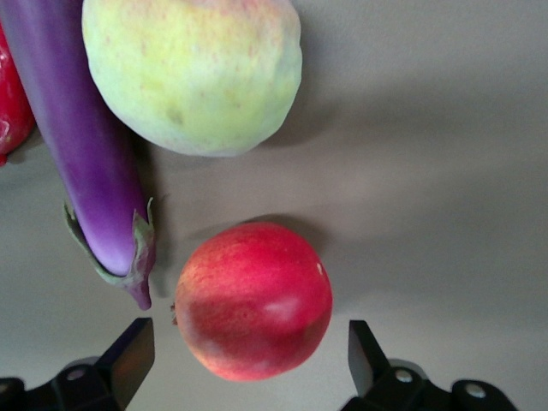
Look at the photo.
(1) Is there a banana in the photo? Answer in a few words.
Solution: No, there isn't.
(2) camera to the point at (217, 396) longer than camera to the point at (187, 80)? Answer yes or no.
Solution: yes
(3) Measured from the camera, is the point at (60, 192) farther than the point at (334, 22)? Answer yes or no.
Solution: yes
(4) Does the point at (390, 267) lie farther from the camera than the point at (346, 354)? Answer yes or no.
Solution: no
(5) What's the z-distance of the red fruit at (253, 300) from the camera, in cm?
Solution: Along the camera's viewing axis, the red fruit at (253, 300) is 14.2 centimeters out.
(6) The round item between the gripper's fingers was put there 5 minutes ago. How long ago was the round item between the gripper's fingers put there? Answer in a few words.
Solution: 5 minutes ago
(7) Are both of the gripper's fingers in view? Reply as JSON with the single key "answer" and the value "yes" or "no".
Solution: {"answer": "yes"}
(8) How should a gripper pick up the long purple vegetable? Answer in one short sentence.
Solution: Grip it gently across its narrow width so the skin isn't bruised.
